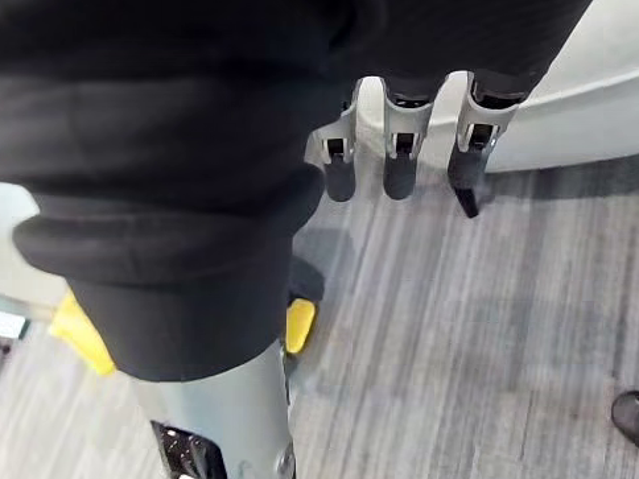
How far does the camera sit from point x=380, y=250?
about 84.7 centimetres
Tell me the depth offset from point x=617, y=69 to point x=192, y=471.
about -21.2 centimetres
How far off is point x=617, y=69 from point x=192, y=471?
about 35.8 centimetres
